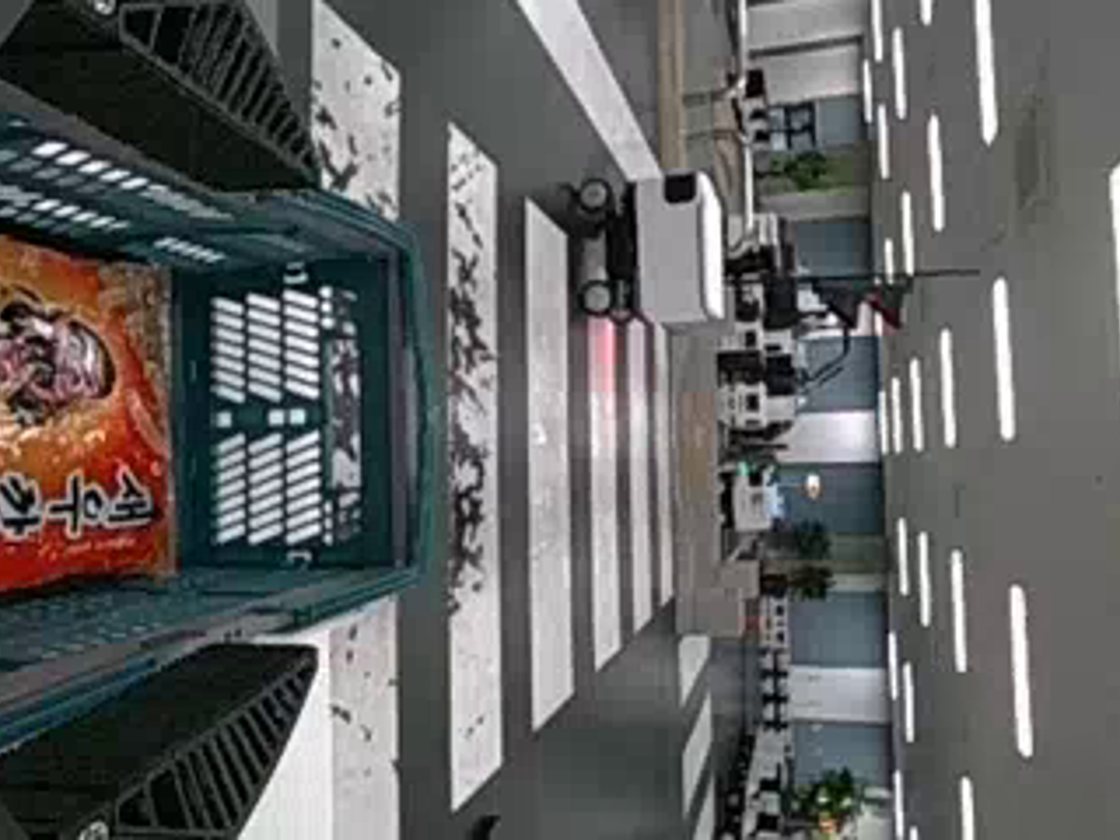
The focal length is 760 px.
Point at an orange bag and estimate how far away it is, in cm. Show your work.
Position in the image: (71, 411)
Edges: (71, 253), (71, 579)
Span in the image = 579 − 253 = 326 px
True span ≈ 15.5 cm
Distance = focal length × true span ÷ span in the image = 760 × 15.5 ÷ 326 = 36.1 cm
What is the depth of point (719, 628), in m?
6.483
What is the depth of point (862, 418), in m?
14.459
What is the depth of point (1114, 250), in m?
3.838
